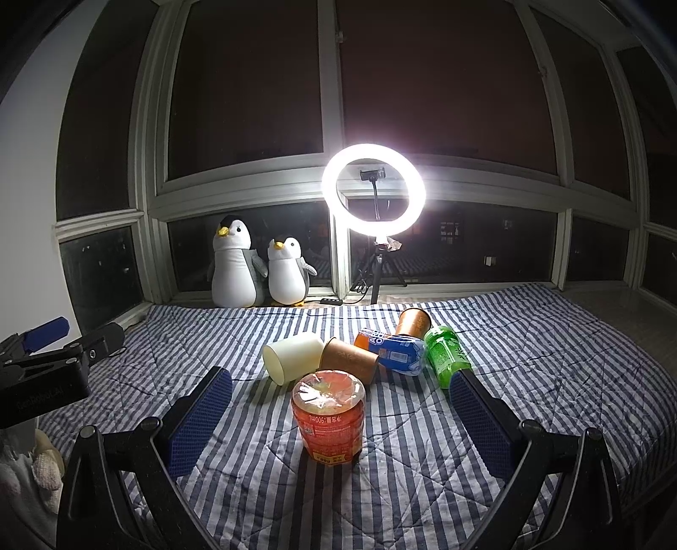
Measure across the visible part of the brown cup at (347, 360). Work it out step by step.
Real size ≈ 9.1 cm
Endpoints: (322, 352), (375, 370)
Size in the image = sqrt((375 - 322)^2 + (370 - 352)^2) = 56 px
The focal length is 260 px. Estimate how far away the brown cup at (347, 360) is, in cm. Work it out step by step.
Distance = focal length * real size / size in the image = 260 * 9.1 / 56 = 42.2 cm
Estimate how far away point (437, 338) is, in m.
0.446
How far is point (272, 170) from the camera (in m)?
0.723
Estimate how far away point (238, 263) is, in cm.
74.5
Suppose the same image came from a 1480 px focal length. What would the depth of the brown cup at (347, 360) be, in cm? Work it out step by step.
Distance = focal length * real size / size in the image = 1480 * 9.1 / 56 = 240.5 cm
